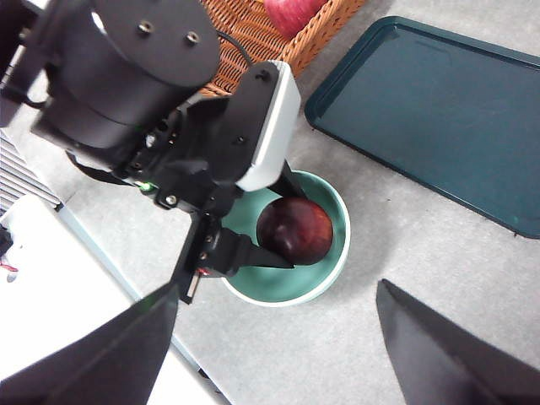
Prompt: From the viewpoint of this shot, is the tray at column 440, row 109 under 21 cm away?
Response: Nope.

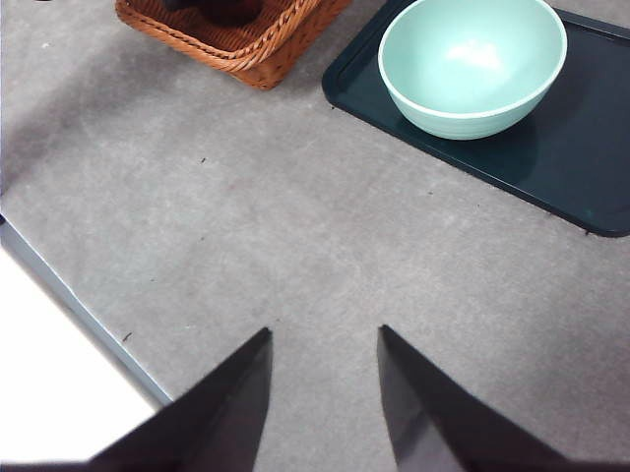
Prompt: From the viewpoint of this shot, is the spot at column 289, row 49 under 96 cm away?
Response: Yep.

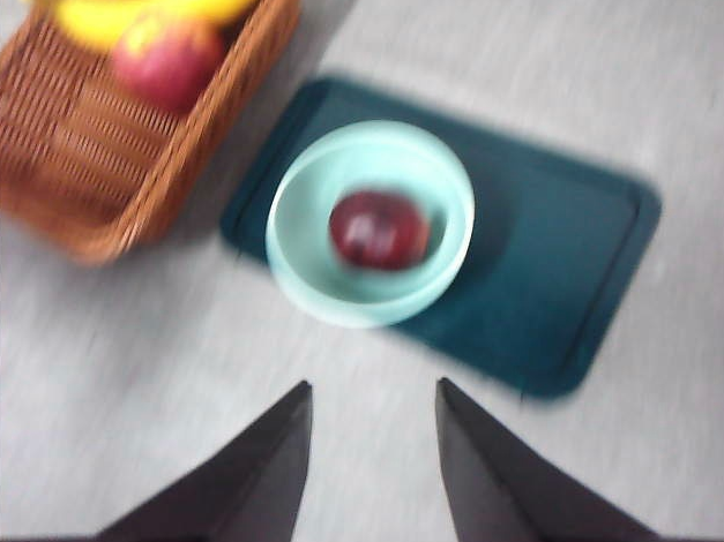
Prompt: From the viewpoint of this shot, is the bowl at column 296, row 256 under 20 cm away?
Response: Nope.

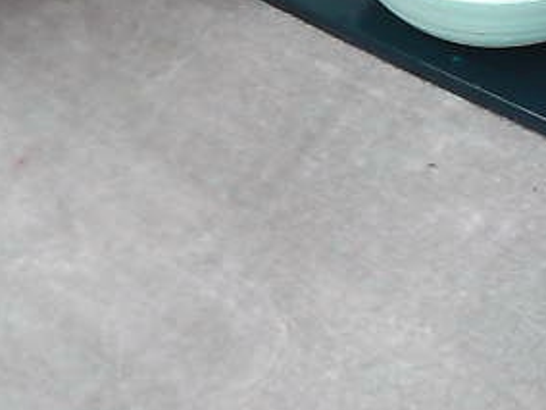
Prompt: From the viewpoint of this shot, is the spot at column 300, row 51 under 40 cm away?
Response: Yep.

